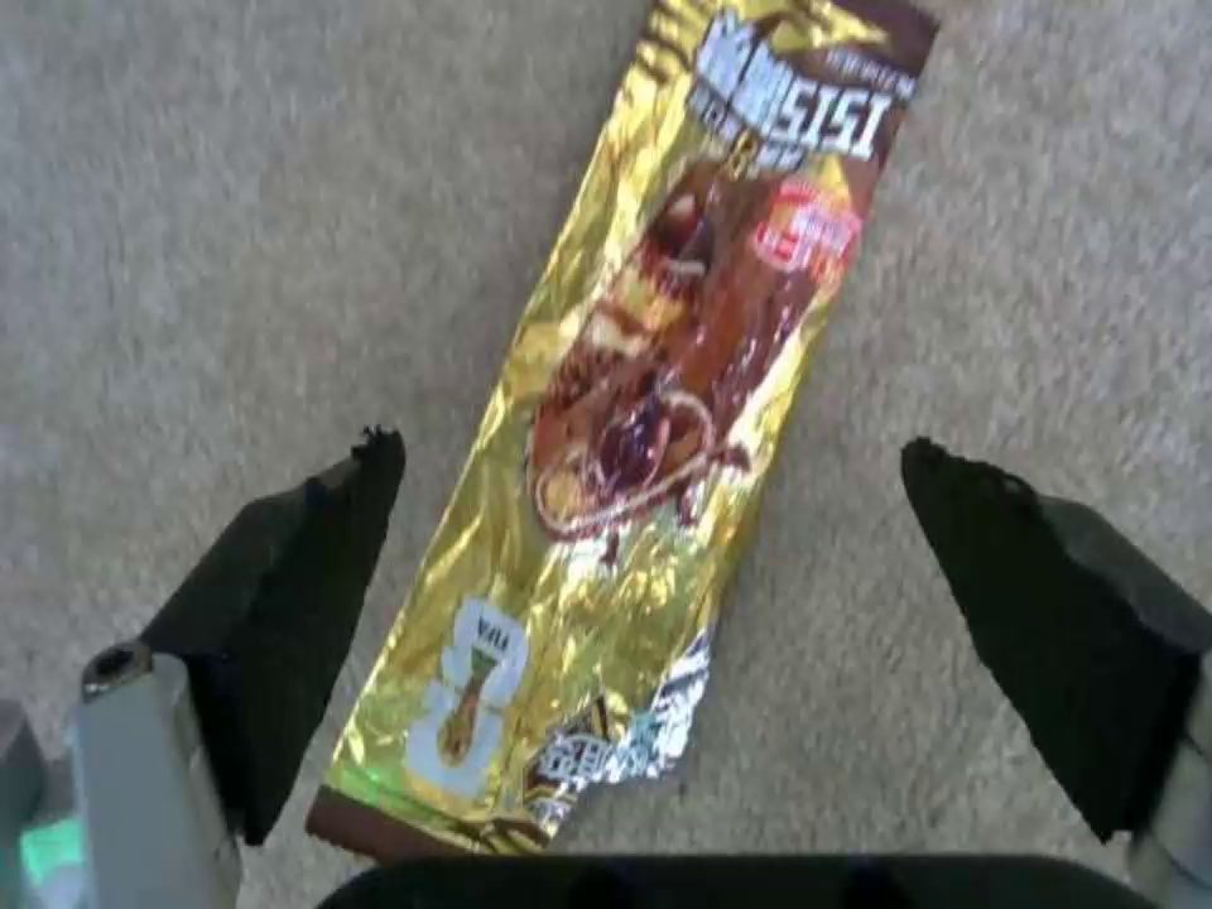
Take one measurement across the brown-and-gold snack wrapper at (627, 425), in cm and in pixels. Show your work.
Physical span ≈ 6.7 cm
Edge pixels: (503, 372), (762, 483)
Apparent span = √((762 - 503)² + (483 - 372)²) = 282 px
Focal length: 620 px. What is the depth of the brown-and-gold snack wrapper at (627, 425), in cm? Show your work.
Depth = focal length × physical span / apparent span = 620 × 6.7 / 282 = 14.7 cm
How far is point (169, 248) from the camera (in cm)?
16.7
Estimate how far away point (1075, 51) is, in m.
0.17
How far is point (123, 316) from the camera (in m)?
0.16
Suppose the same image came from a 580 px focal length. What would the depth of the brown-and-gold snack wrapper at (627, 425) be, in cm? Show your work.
Depth = focal length × physical span / apparent span = 580 × 6.7 / 282 = 13.8 cm
